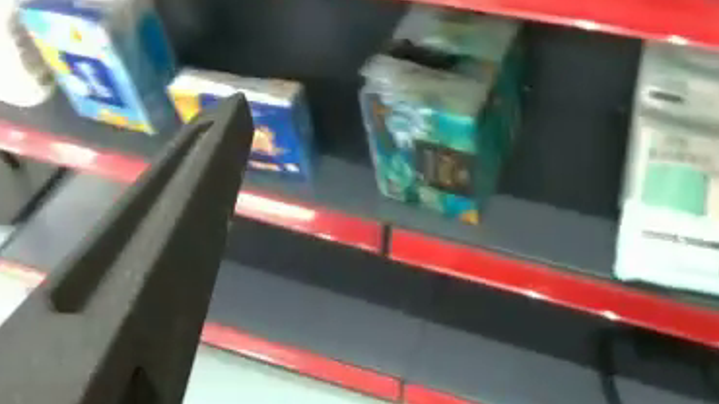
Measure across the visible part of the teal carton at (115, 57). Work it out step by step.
Physical span ≈ 15.3 cm
Endpoints: (56, 81), (165, 38)
Span in pixels = √((165 − 56)² + (81 − 38)²) = 117 px
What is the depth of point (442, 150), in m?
0.70
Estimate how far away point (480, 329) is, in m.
1.05
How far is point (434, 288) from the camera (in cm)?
110.0
